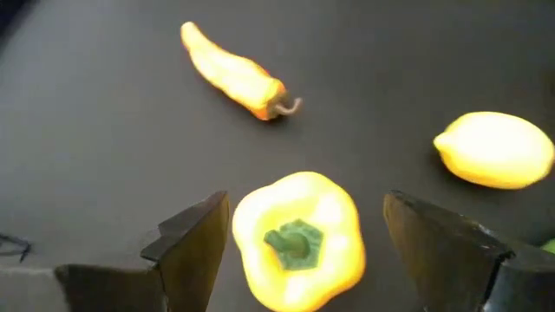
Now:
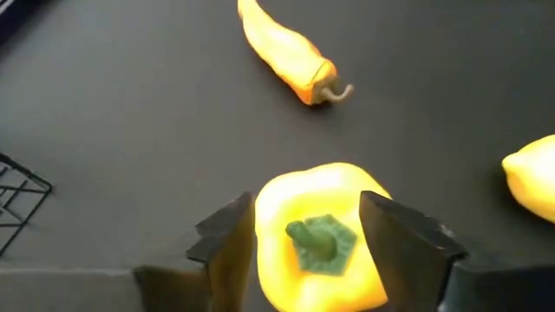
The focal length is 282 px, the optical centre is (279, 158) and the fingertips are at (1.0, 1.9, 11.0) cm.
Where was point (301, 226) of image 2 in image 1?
[275, 234]
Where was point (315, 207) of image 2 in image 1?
[285, 215]
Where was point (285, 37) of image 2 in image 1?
[234, 63]
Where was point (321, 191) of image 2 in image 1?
[288, 200]
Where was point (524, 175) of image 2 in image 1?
[451, 151]
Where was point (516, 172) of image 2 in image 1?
[445, 150]
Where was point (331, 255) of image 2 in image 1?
[306, 252]
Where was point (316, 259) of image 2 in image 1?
[294, 259]
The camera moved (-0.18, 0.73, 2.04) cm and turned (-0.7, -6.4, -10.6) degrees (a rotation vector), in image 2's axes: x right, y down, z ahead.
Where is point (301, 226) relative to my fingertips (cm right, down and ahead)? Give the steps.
In image 1: (275, 234)
Lens distortion: small
Corrected for the turn = (275, 234) rotated by (0.7, 6.4, 10.6) degrees = (293, 231)
Parallax in x = 293 - 301 = -8 px, too small to triangulate
Estimated depth ≈ 11.4 cm
Right of the camera = (x - centre x) · depth / focal length = (301 - 279) · 11.4 / 282 = 0.9 cm
Down from the camera = (y - centre y) · depth / focal length = (226 - 158) · 11.4 / 282 = 2.7 cm
From the fingertips = (right, down, depth) - fingertips = (0.9, 2.7, 11.4) - (1.0, 1.9, 11.0) = (-0.1, 0.8, 0.4) cm
Between the fingers? yes
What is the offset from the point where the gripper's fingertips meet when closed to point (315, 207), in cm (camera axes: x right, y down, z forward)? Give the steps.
In image 1: (285, 215)
Lens distortion: small
Corrected for the turn = (285, 215) rotated by (0.7, 6.4, 10.6) degrees = (306, 215)
Parallax in x = 306 - 315 = -9 px, too small to triangulate
Estimated depth ≈ 12.9 cm
Right of the camera = (x - centre x) · depth / focal length = (315 - 279) · 12.9 / 282 = 1.6 cm
Down from the camera = (y - centre y) · depth / focal length = (207 - 158) · 12.9 / 282 = 2.2 cm
From the fingertips = (right, down, depth) - fingertips = (1.6, 2.2, 12.9) - (1.0, 1.9, 11.0) = (0.6, 0.3, 1.9) cm
Between the fingers? no
